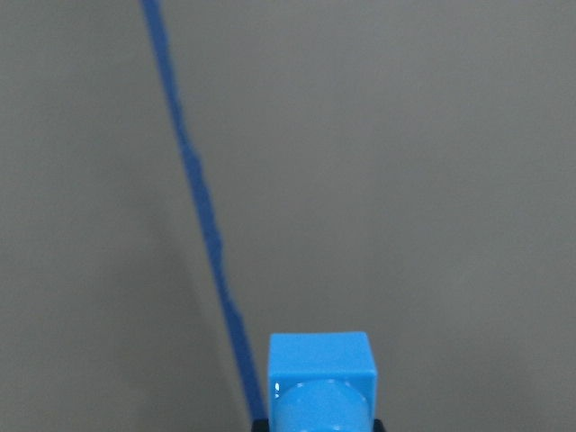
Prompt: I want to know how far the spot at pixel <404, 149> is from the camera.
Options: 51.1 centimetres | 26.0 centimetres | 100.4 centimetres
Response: 26.0 centimetres

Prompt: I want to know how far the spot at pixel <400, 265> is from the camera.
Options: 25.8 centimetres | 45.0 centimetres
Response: 25.8 centimetres

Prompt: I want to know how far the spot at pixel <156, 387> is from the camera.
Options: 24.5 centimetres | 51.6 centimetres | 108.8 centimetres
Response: 24.5 centimetres

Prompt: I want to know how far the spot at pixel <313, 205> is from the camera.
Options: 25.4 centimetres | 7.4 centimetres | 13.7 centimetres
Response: 25.4 centimetres

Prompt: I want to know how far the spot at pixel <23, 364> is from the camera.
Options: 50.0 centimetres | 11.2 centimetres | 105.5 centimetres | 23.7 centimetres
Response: 23.7 centimetres

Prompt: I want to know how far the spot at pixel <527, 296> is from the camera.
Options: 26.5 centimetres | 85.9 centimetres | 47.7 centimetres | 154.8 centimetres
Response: 26.5 centimetres

